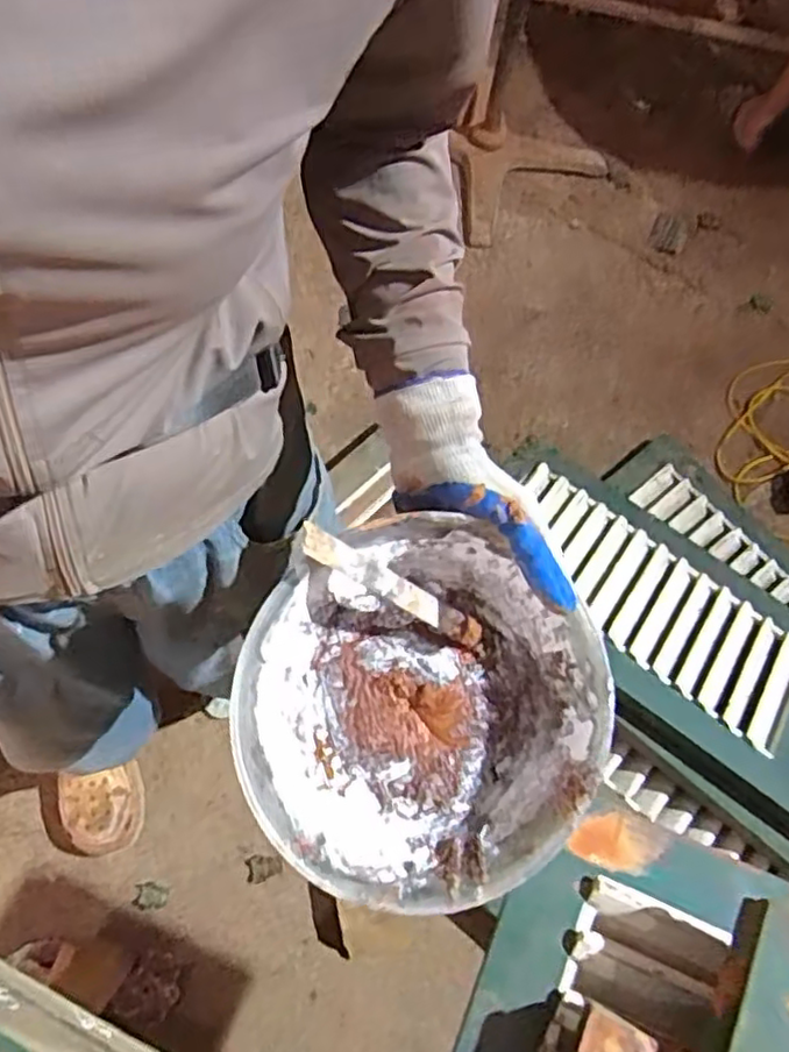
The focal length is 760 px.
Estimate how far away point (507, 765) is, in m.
0.40
